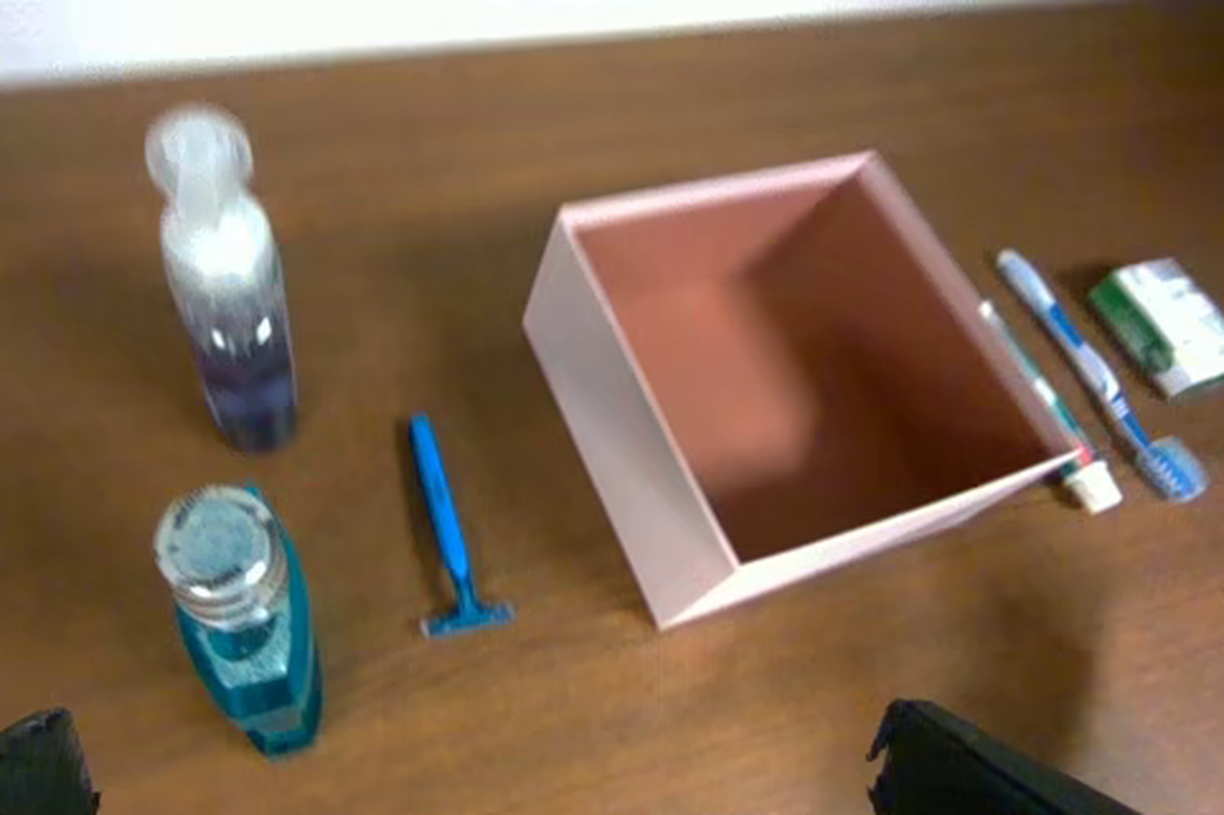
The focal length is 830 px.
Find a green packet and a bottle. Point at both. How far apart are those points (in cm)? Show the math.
Green packet: at (1177, 333), depth ≈ 52.0 cm
Bottle: at (222, 262), depth ≈ 31.0 cm
Difference across the image ≈ 53.8 cm
Depth difference = 52.0 - 31.0 = 21.0 cm
Total distance = √(difference across the image² + depth difference²) = √(53.8² + 21.0²) = 57.8 cm
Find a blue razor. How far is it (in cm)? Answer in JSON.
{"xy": [476, 613], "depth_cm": 39.1}
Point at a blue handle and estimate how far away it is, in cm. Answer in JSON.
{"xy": [430, 468], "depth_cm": 41.2}
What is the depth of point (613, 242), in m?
0.429
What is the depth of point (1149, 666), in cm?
44.0
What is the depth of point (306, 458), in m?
0.422
